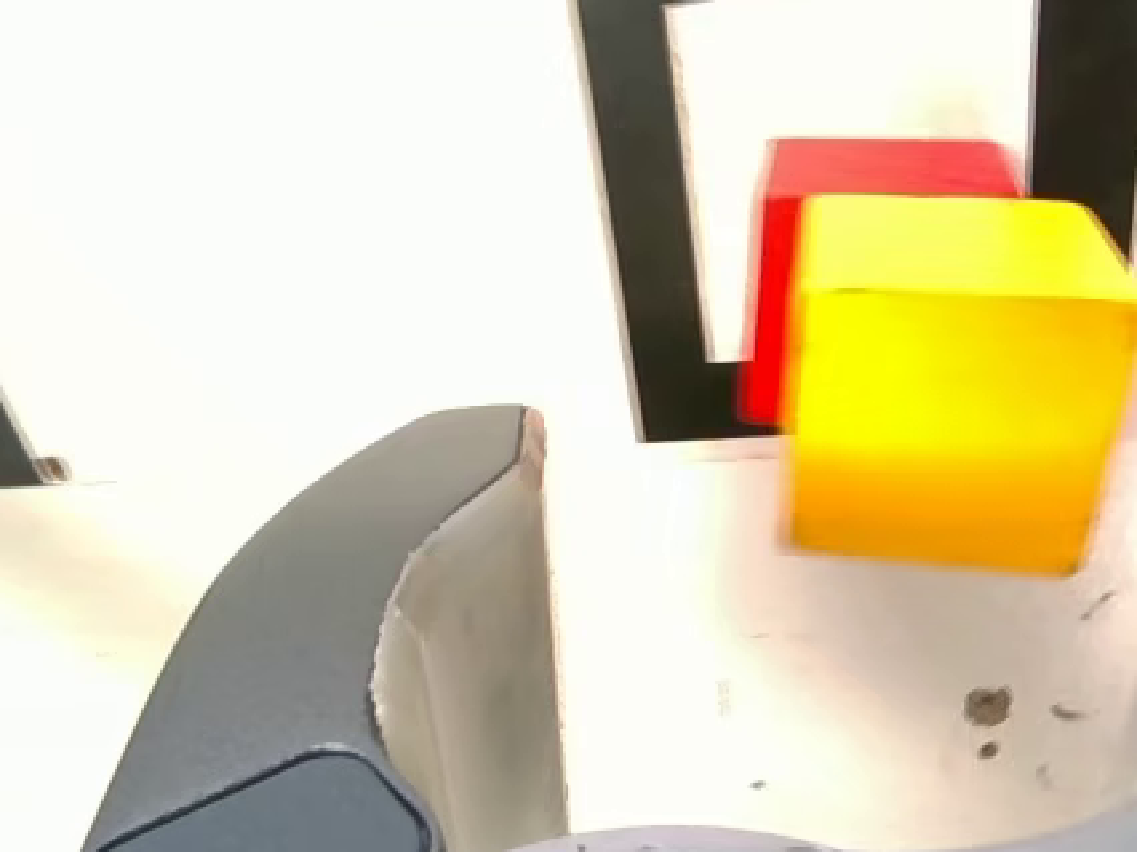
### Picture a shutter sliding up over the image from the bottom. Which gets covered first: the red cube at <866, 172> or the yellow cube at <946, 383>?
The yellow cube

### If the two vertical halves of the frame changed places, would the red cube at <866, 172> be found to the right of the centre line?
No

